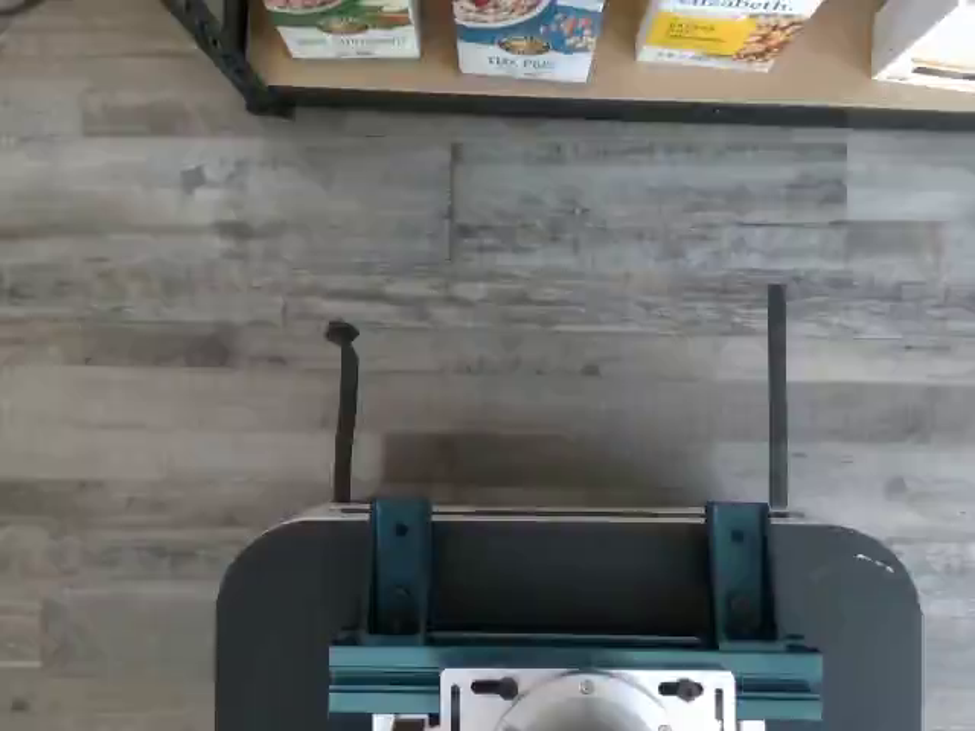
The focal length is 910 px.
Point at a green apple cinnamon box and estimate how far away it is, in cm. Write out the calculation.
Position in the image: (320, 29)
Edge pixels: (279, 29), (418, 29)
Size in the image = 418 − 279 = 139 px
Real size ≈ 12.6 cm
Depth = focal length × real size ÷ size in the image = 910 × 12.6 ÷ 139 = 82.5 cm
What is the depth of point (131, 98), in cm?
100.3
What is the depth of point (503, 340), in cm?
98.6
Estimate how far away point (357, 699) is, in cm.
55.9
